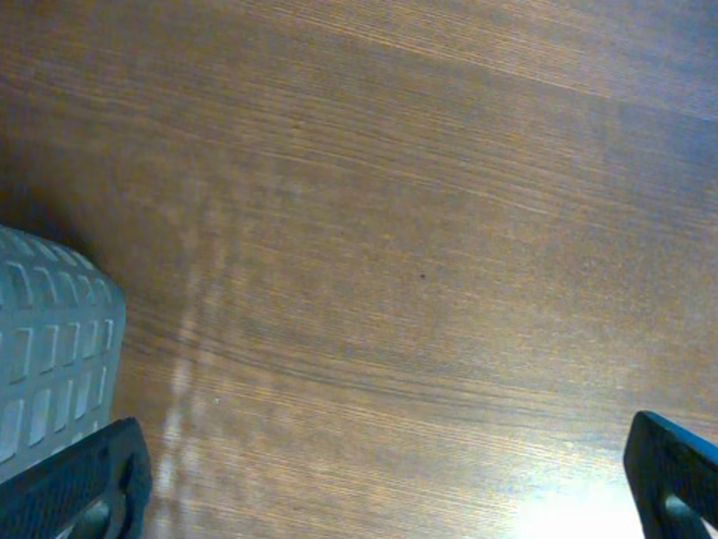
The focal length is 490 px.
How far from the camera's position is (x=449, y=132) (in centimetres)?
38.4

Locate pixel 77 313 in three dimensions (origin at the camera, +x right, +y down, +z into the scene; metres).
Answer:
(-0.164, 0.026, 0.293)

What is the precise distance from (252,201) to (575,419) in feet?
0.998

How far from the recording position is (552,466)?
366 millimetres

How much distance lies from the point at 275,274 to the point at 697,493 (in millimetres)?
331

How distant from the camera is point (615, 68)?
386mm

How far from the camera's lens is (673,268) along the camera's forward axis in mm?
375

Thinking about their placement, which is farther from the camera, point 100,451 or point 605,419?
point 605,419

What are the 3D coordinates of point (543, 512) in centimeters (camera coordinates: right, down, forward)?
(14.3, 18.8, 36.4)

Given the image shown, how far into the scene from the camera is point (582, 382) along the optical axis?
370 mm

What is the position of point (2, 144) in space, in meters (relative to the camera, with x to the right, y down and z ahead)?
(-0.272, -0.096, 0.387)

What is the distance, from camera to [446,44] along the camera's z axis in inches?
15.30

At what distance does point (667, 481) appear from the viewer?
75 mm

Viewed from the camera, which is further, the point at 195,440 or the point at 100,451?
the point at 195,440

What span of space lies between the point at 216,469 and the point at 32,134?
0.959 feet

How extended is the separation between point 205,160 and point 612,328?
1.135 feet

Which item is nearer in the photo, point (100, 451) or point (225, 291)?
point (100, 451)

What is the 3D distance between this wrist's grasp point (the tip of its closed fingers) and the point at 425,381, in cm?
28.5

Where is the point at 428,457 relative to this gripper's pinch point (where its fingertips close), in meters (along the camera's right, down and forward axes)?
(0.048, 0.110, 0.273)

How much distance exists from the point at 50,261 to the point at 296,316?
0.531 feet

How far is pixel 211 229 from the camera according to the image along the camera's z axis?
38.1 centimetres

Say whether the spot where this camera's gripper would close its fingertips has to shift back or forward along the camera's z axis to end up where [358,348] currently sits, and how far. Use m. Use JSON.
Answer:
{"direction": "forward", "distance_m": 0.279}

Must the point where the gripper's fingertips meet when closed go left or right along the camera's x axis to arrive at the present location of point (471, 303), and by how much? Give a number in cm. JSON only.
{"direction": "right", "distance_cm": 8.3}

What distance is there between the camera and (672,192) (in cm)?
37.9

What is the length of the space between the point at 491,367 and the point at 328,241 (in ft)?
0.524
